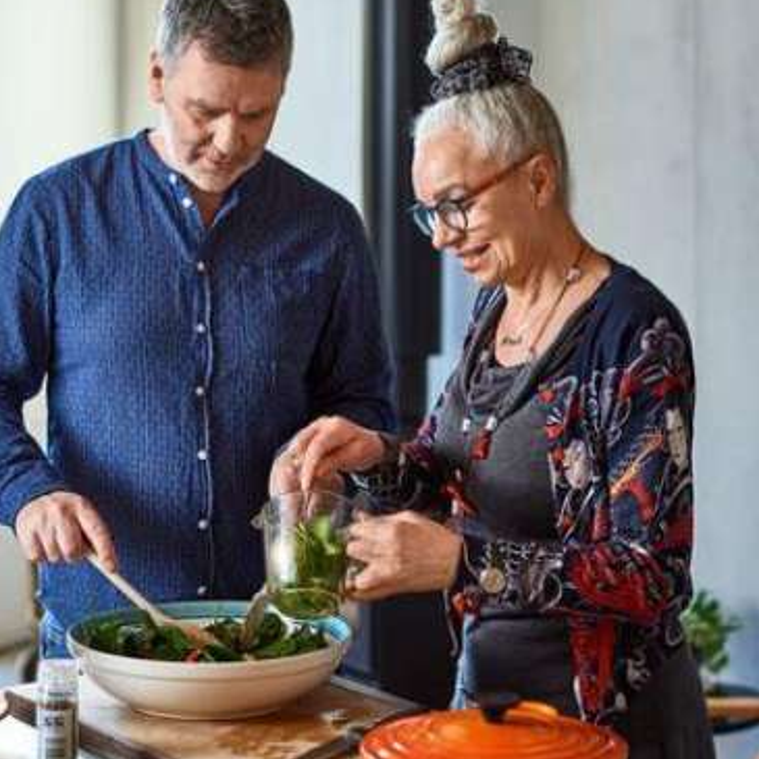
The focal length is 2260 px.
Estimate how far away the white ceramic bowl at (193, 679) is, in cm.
246.1
